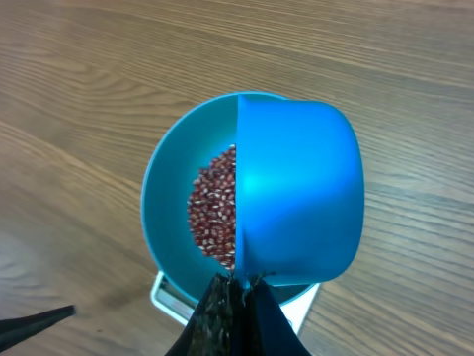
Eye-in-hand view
gap between jaw tips and the scale at 172,302 in cm? Digits only.
26.8
